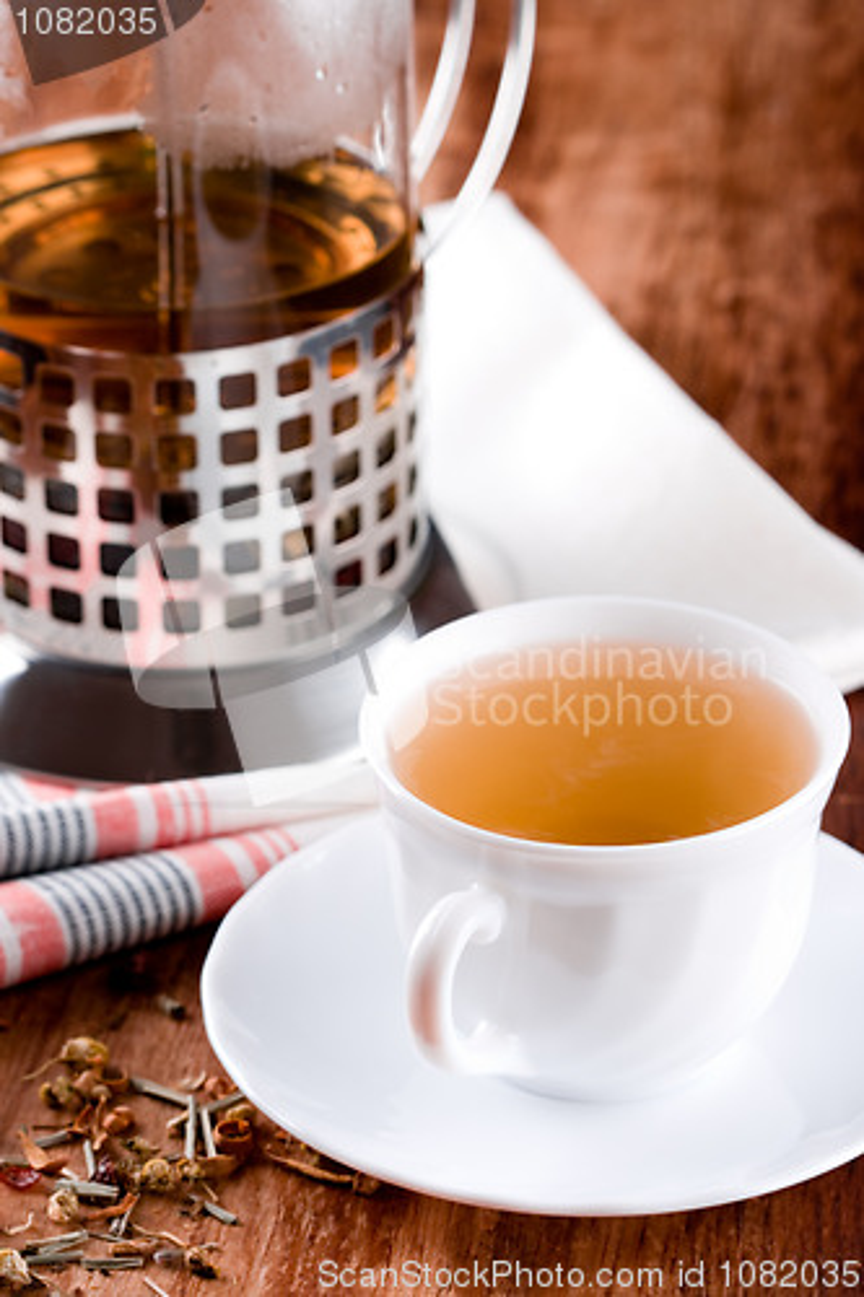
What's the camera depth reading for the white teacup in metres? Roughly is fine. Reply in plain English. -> The camera is separated from the white teacup by 0.57 m.
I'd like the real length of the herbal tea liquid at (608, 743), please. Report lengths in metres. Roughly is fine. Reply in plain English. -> Taking its longest dimension, the herbal tea liquid at (608, 743) measures about 0.08 m.
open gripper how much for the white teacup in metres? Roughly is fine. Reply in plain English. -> The white teacup is roughly 0.09 m across.
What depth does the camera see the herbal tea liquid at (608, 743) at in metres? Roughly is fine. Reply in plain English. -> The camera's distance to the herbal tea liquid at (608, 743) comes out to 0.62 m.
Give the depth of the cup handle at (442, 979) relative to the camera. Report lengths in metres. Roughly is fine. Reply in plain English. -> In this image, the depth of the cup handle at (442, 979) is roughly 0.56 m.
